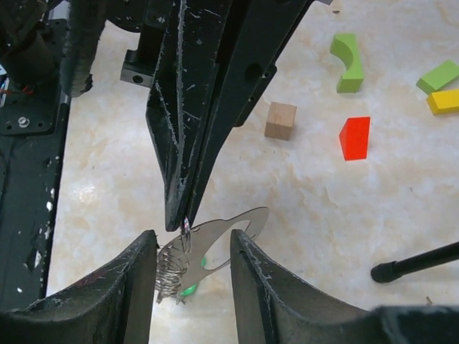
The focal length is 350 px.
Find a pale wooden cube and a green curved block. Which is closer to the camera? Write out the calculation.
Pale wooden cube: pixel (282, 111), depth ≈ 39.5 cm
Green curved block: pixel (343, 46), depth ≈ 44.0 cm
Compare the depths: 39.5 < 44.0
Answer: pale wooden cube
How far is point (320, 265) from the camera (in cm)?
35.3
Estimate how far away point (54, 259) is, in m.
0.374
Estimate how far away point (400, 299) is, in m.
0.335
